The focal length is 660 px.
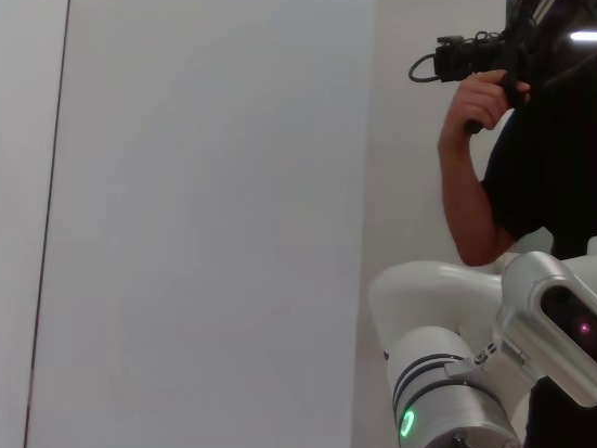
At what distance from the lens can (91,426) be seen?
2.450 ft

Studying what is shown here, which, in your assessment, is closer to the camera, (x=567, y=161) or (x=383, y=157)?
(x=567, y=161)

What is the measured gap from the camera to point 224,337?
29.88 inches

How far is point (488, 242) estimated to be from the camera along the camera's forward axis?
1.02 m

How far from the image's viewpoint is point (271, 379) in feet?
2.50

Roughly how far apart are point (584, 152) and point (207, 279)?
0.52 meters

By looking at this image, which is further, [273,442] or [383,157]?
[383,157]

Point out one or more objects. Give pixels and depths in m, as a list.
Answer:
- person (574, 157): 0.890 m

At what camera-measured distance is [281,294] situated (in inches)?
30.12

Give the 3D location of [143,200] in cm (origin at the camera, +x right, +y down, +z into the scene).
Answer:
(-17.7, -2.7, 75.7)

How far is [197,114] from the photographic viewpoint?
764 mm

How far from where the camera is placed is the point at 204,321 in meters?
0.76

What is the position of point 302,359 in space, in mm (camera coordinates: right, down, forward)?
(5, 157, 767)

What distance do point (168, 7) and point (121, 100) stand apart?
12.1cm

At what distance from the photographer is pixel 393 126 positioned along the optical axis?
1403 millimetres

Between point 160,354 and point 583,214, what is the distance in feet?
1.89

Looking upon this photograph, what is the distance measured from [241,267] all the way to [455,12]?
36.82 inches
